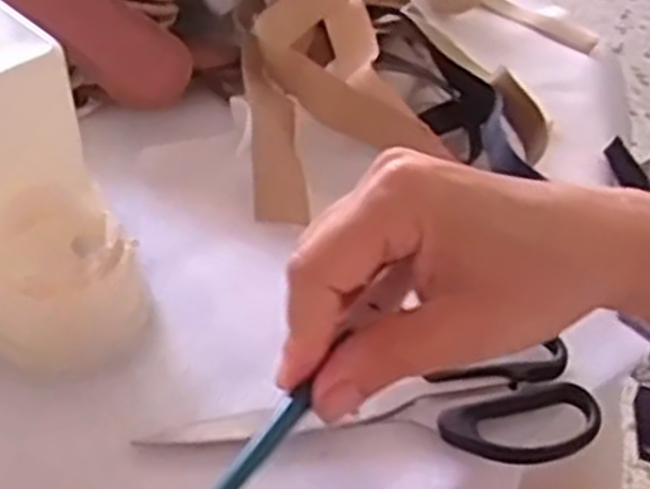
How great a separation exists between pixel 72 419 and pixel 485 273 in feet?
0.678

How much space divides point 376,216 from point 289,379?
61 mm

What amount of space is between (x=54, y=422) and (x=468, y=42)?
0.411m

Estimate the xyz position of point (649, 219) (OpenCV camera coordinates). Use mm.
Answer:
(108, -8, 324)

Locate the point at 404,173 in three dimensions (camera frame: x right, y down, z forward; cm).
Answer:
(2.5, -2.2, 30.1)

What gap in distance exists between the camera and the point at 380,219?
0.300 m

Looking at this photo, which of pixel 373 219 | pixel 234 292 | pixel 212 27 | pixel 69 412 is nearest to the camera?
pixel 373 219

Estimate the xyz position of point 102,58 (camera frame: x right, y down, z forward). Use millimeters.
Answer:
(-135, -113, 567)

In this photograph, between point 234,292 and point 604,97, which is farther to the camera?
point 604,97

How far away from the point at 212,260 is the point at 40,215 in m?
0.093

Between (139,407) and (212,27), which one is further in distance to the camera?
(212,27)

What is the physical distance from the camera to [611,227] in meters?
0.321

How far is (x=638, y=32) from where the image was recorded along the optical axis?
1.931 metres

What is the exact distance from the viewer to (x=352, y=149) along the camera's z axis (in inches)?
21.19

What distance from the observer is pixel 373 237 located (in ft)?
0.984

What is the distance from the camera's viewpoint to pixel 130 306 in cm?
44.0

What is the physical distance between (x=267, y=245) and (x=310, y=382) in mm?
195

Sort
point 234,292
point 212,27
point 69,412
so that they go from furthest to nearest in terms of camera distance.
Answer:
point 212,27 → point 234,292 → point 69,412

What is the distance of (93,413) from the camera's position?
419mm

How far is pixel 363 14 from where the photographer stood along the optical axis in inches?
24.24

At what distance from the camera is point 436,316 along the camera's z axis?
307mm

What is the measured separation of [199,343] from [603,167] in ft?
0.921

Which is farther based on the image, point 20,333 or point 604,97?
point 604,97
